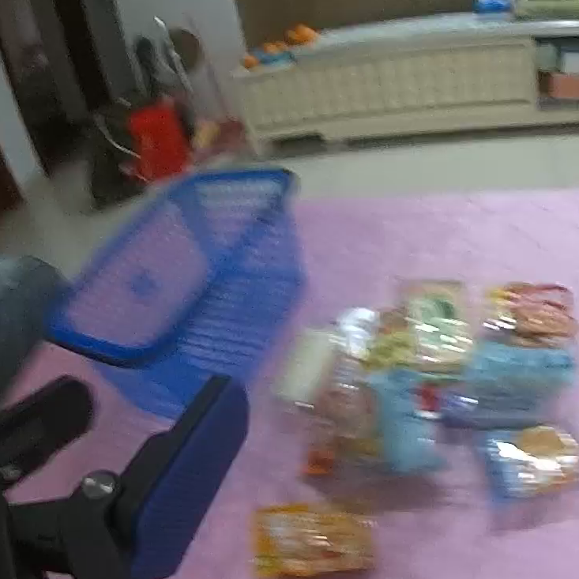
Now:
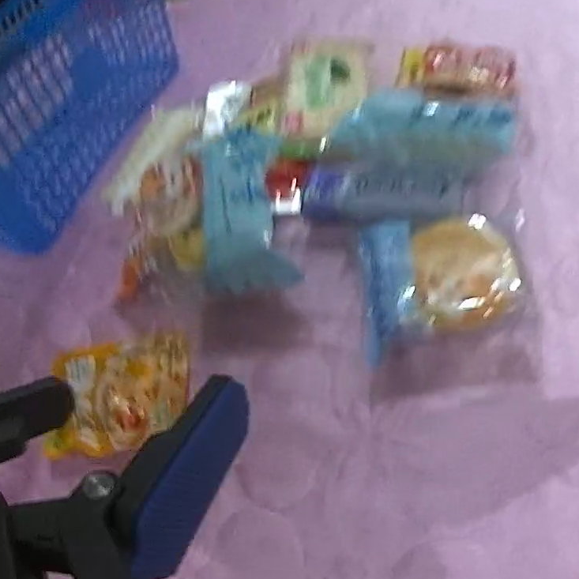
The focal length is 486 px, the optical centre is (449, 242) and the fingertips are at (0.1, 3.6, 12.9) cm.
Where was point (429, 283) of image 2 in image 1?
[529, 468]
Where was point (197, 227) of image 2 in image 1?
[379, 437]
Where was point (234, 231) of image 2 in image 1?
[405, 440]
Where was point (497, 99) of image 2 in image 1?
[560, 340]
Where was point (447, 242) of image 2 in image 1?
[536, 442]
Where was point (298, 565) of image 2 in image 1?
out of view
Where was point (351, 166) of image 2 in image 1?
[471, 393]
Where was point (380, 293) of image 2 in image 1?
[498, 474]
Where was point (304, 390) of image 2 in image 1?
[450, 530]
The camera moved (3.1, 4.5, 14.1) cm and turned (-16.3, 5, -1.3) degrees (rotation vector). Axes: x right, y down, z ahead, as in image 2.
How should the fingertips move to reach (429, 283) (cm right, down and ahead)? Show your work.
Same point in image 1: (529, 468)
Lens distortion: too large to triangulate
Depth ≈ 19.2 cm
Right of the camera = (x - centre x) * depth / focal length = (429 - 449) * 19.2 / 486 = -0.8 cm
Down from the camera = (y - centre y) * depth / focal length = (283 - 242) * 19.2 / 486 = 1.6 cm
From the fingertips = (right, down, depth) - fingertips = (-0.8, 1.6, 19.2) - (0.1, 3.6, 12.9) = (-0.9, -2.0, 6.3) cm
Between the fingers? no
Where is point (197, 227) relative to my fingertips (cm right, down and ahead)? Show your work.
Same point in image 1: (379, 437)
Lens distortion: too large to triangulate
Depth ≈ 20.2 cm
Right of the camera ≈ -11.6 cm
Down from the camera ≈ -0.7 cm
From the fingertips = (right, down, depth) - fingertips = (-11.6, -0.7, 20.2) - (0.1, 3.6, 12.9) = (-11.7, -4.3, 7.3) cm
Between the fingers? no
